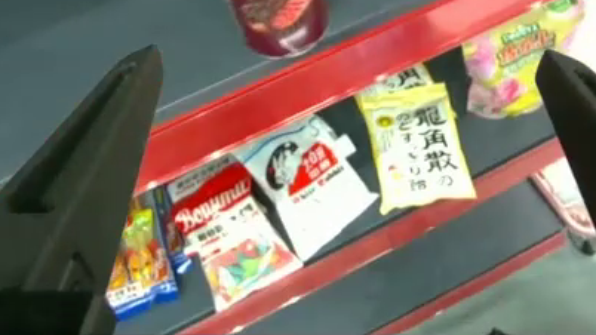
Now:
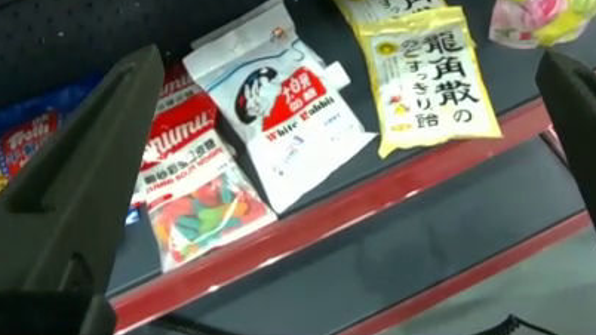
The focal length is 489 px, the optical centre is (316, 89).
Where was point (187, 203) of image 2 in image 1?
[232, 255]
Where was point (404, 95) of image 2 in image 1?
[399, 163]
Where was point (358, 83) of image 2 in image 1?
[362, 152]
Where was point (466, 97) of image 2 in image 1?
[448, 164]
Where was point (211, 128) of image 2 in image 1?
[248, 195]
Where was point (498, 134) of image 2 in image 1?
[473, 195]
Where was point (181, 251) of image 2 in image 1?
[229, 293]
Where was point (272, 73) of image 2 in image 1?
[294, 146]
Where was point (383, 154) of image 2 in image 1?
[383, 212]
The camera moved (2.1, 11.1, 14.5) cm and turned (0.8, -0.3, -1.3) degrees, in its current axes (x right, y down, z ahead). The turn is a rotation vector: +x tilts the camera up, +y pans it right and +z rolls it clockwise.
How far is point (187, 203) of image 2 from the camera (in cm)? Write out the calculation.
Same point in image 1: (232, 255)
Lens distortion: small
Corrected for the turn = (232, 255) rotated by (-0.8, 0.3, 1.3) degrees = (230, 261)
Shift in y = 261 - 203 = 58 px
Pixels from centre = 261 - 89 = 172 px
Depth = (focal length * move down - pixels from centre * move ahead) / shift = (489 * 11.1 - 172 * 14.5) / 58 = (5427.9 - 2494) / 58 = 2933.9 / 58 = 50.6 cm
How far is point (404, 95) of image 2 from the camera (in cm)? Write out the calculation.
Same point in image 1: (399, 163)
Lens distortion: small
Corrected for the turn = (399, 163) rotated by (-0.8, 0.3, 1.3) degrees = (400, 172)
Shift in y = 172 - 95 = 77 px
Pixels from centre = 172 - 89 = 83 px
Depth = (focal length * move down - pixels from centre * move ahead) / shift = (489 * 11.1 - 83 * 14.5) / 77 = (5427.9 - 1203.5) / 77 = 4224.4 / 77 = 54.9 cm
